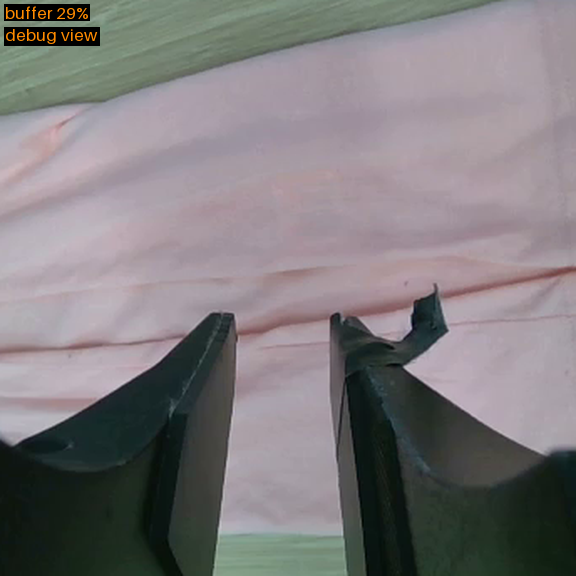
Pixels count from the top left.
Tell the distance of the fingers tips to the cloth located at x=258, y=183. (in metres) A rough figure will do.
0.16 m
